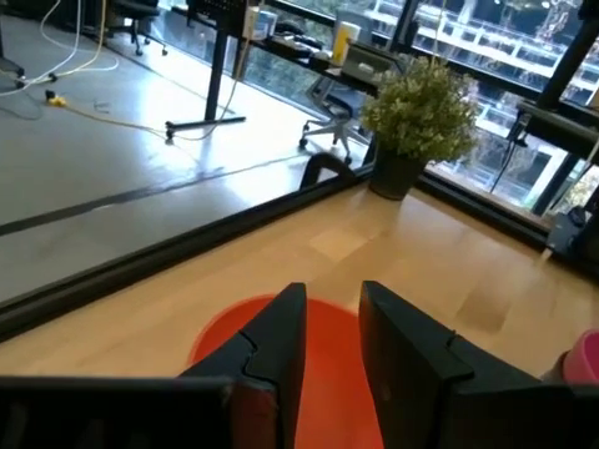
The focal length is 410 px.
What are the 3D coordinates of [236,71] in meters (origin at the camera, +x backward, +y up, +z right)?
(-3.793, 1.434, -0.592)

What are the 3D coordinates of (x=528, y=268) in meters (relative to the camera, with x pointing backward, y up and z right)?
(-0.625, -0.069, 0.356)

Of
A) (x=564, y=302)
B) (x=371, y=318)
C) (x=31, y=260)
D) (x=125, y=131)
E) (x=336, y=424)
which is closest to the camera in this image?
(x=371, y=318)

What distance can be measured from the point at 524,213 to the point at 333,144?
2.89 m

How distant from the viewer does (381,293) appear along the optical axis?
0.10 metres

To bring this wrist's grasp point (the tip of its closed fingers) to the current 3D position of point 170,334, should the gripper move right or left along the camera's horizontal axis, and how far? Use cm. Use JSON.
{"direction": "left", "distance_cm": 11.8}

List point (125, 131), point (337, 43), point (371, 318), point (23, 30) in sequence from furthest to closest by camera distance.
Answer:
1. point (23, 30)
2. point (125, 131)
3. point (337, 43)
4. point (371, 318)

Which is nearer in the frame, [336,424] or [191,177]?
[336,424]

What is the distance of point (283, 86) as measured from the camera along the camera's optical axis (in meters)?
4.14

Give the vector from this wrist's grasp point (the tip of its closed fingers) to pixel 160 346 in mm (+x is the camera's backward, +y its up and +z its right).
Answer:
(-216, -79, -122)

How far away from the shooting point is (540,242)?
68.4 centimetres

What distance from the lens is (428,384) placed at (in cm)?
6.2

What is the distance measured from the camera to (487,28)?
3416 mm

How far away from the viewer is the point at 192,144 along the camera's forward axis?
9.740 ft

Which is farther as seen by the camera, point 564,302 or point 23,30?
point 23,30

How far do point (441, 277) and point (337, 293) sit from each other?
0.556 ft

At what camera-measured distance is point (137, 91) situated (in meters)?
3.59

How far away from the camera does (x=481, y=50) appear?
3.49 metres

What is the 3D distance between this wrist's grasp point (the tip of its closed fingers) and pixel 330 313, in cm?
20.9

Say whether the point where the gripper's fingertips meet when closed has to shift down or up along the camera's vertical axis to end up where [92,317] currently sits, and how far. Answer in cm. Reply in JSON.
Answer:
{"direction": "down", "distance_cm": 5.7}

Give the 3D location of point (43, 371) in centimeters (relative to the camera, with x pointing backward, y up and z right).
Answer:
(-28.1, -10.4, -18.2)

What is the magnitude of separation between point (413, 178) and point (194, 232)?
392mm

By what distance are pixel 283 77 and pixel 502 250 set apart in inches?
149.97

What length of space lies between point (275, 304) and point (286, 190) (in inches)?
104.77

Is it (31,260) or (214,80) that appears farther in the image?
(214,80)

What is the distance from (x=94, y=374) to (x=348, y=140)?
3.42 meters

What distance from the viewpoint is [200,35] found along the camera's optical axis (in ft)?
15.09
